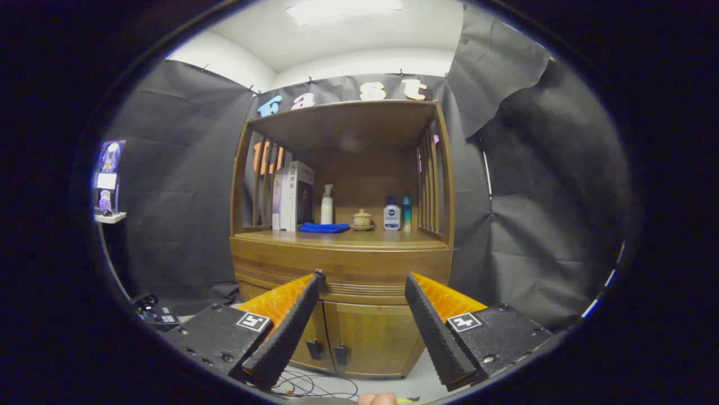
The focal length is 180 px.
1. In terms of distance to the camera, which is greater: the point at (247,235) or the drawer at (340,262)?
the point at (247,235)
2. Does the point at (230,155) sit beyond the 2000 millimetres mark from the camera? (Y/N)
N
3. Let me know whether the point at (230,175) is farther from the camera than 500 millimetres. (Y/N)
Y
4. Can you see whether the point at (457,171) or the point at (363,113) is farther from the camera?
the point at (457,171)
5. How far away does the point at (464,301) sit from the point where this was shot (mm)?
83 millimetres
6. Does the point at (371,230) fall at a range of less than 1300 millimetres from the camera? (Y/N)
Y
